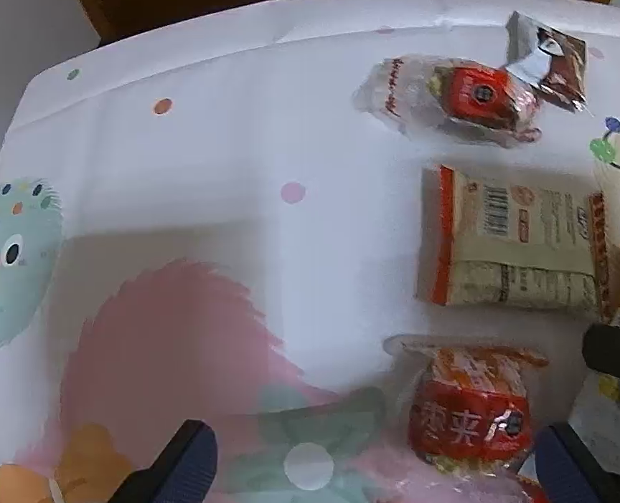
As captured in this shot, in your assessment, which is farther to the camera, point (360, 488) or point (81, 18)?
point (81, 18)

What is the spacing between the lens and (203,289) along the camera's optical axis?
206 mm

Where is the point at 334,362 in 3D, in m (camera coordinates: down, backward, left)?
(0.047, -0.184, -0.010)

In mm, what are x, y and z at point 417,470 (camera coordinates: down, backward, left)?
(89, -160, -42)

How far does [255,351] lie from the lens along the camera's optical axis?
0.191m

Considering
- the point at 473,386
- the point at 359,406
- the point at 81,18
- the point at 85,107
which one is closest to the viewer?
the point at 473,386

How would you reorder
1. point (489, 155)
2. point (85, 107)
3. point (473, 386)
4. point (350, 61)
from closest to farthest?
point (473, 386) → point (489, 155) → point (350, 61) → point (85, 107)

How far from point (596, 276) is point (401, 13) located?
0.214 m

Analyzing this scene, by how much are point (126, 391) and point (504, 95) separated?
0.233 metres

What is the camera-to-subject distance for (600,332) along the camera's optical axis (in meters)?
0.144

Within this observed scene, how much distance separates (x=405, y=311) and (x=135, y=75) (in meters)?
0.244

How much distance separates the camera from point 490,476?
0.152 m

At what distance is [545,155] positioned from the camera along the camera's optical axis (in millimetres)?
210

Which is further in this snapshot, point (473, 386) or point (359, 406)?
point (359, 406)

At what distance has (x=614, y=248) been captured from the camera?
18.5cm

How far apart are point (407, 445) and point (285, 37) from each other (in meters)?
0.252

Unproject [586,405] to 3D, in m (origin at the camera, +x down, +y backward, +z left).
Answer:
(0.059, -0.141, -0.108)

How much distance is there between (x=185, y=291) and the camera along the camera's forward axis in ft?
0.681

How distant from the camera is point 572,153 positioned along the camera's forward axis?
0.686 ft

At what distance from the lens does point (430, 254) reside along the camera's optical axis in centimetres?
19.6

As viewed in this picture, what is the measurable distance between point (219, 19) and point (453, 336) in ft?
0.885

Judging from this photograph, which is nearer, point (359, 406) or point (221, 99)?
point (359, 406)

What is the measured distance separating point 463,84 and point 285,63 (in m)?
0.114
